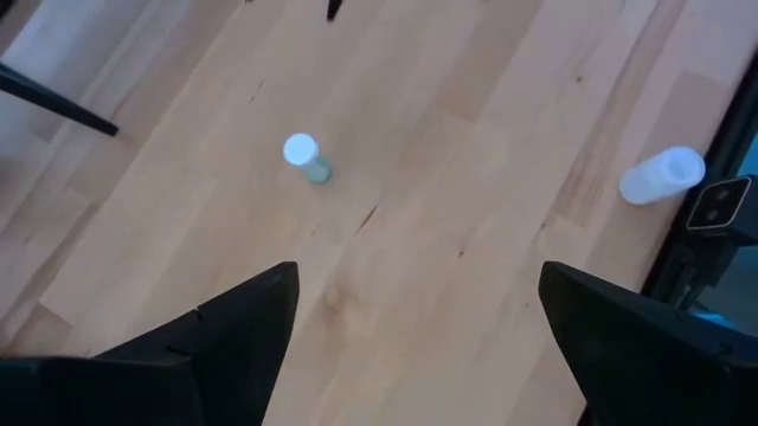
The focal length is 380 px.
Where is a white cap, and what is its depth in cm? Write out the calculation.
Pixel: (301, 146)
Opposite edges: (283, 150), (318, 150)
Size in pixels = 318 - 283 = 35 px
Actual size ~ 2.8 cm
Depth = focal length * actual size / size in pixels = 380 * 2.8 / 35 = 30.4 cm
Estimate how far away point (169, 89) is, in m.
0.398
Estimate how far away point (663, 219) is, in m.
0.332
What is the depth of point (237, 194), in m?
0.370
